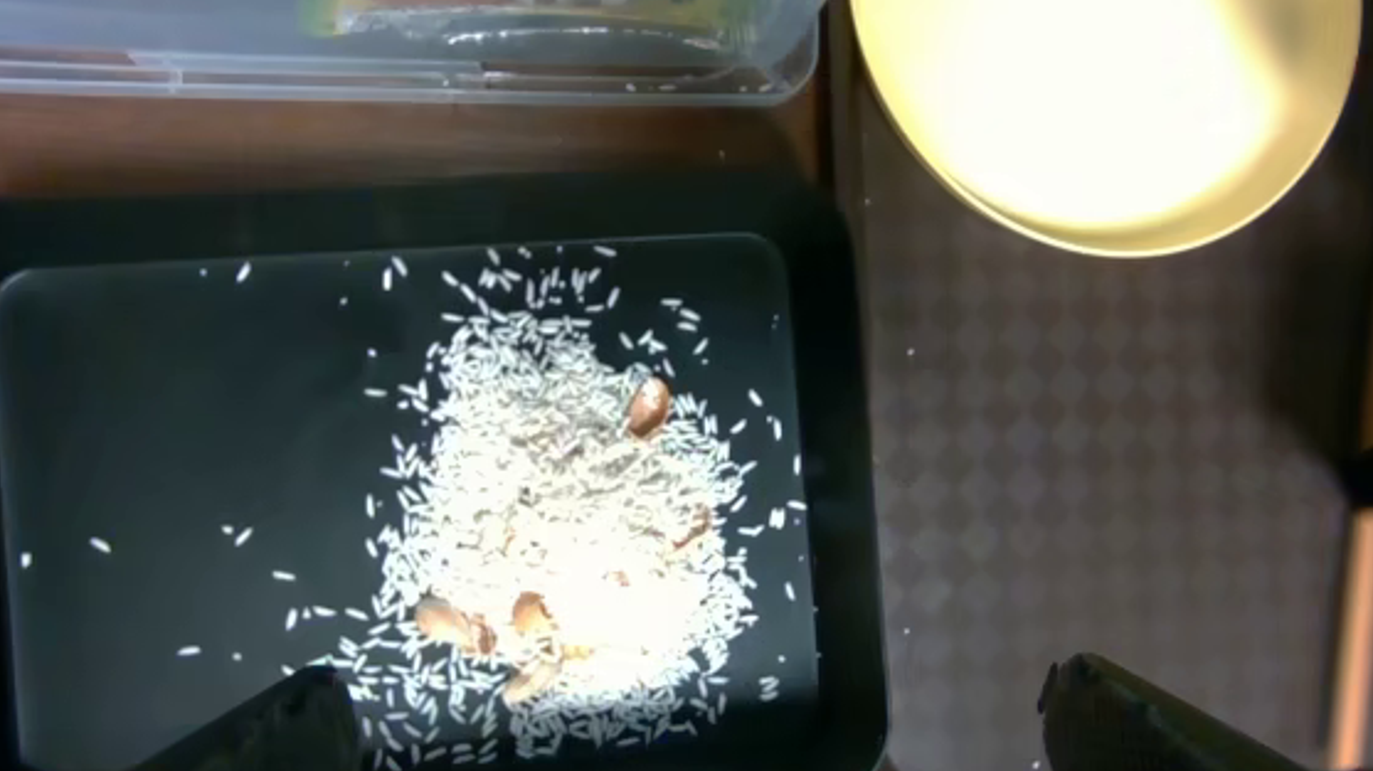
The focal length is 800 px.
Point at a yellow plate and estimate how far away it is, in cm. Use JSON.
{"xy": [1117, 102], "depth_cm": 28.4}
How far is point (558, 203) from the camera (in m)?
0.243
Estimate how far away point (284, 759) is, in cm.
7.9
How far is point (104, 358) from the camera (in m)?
0.242
